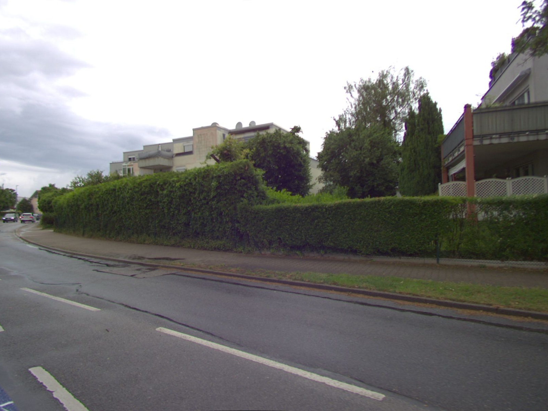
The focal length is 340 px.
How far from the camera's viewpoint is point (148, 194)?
1530cm

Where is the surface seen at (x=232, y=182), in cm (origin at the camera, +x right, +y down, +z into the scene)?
(-148, -81, 1197)

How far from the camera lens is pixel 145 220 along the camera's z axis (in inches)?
625

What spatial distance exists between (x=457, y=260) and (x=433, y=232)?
0.87 metres

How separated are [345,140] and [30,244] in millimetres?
22265

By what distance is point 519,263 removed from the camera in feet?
27.8

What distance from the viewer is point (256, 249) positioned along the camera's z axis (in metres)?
11.5

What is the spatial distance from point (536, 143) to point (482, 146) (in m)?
1.82

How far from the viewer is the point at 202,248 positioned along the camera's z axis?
42.2 feet

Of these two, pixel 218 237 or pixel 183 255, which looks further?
pixel 218 237

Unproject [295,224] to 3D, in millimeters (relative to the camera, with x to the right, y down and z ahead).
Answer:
(650, 587, 10793)

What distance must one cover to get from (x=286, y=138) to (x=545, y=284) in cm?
1513

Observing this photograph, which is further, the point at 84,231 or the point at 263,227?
the point at 84,231

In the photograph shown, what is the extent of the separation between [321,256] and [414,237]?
265cm

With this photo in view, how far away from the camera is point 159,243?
14755 millimetres

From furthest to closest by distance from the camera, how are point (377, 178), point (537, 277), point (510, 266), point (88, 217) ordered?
point (377, 178), point (88, 217), point (510, 266), point (537, 277)

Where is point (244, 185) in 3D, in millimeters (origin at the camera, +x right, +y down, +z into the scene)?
(-1067, -675, 11931)

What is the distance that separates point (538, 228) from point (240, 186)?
8.18 meters

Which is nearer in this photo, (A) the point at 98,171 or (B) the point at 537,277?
(B) the point at 537,277

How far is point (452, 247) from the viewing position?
29.5ft

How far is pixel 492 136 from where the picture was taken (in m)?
11.7

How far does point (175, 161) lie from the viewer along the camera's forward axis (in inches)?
1303

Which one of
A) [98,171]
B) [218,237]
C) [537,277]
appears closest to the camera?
[537,277]
